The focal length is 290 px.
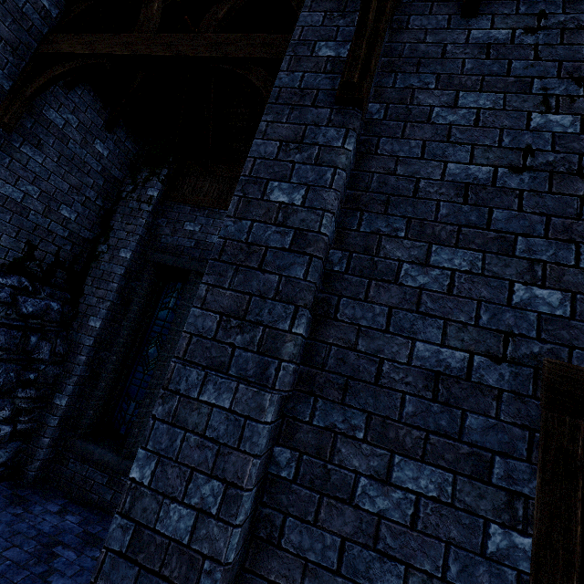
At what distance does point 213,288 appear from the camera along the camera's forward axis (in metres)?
2.12

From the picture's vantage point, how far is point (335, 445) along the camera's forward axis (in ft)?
6.40

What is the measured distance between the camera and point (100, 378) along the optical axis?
5539mm

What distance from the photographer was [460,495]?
1.76 meters

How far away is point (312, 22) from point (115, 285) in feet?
18.0

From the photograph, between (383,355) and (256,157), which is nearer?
(383,355)

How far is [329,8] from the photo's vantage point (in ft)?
8.99

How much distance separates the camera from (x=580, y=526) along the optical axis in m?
1.13

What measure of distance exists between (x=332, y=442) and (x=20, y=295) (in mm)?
5969

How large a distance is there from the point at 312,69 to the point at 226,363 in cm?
257

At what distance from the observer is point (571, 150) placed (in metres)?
2.24

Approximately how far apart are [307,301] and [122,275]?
212 inches

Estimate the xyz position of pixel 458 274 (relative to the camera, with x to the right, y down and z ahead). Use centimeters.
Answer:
(121, -13, 213)

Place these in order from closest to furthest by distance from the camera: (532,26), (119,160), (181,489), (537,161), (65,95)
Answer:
(181,489) < (537,161) < (532,26) < (65,95) < (119,160)

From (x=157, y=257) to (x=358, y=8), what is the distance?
5175mm

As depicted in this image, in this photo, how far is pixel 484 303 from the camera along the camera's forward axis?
6.69 ft

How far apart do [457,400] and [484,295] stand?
2.47ft

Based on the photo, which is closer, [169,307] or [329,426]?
[329,426]

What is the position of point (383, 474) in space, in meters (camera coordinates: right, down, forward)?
(0.58, 1.16, 1.86)

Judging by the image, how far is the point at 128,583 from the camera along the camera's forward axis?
167 cm

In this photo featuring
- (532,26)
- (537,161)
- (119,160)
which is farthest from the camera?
(119,160)

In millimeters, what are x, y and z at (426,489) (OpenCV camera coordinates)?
(827, 1214, 1794)

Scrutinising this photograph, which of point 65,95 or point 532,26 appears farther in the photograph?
point 65,95
